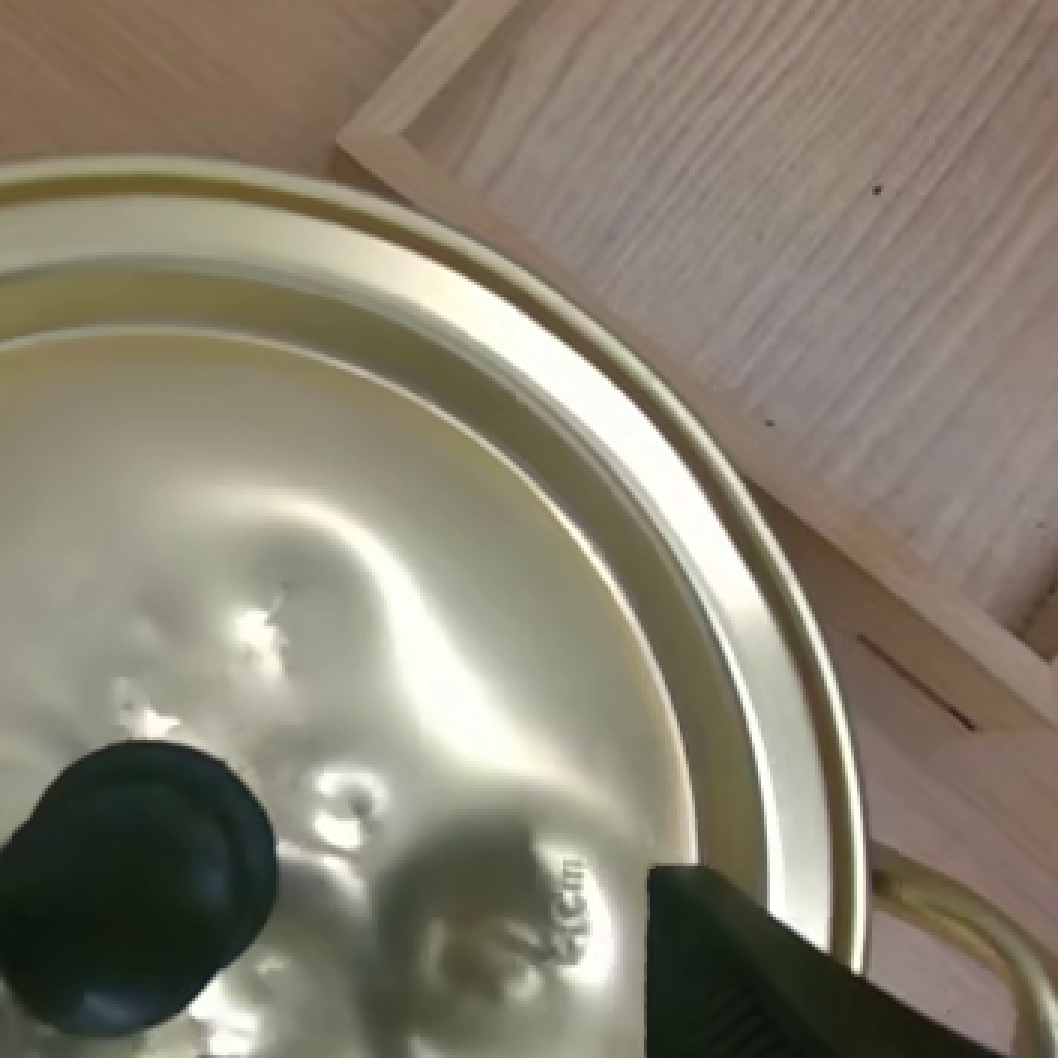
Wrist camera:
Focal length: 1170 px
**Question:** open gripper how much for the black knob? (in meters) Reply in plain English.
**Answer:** Approximately 0.031 metres.

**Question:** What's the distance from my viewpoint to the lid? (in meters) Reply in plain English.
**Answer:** That's 0.138 metres.

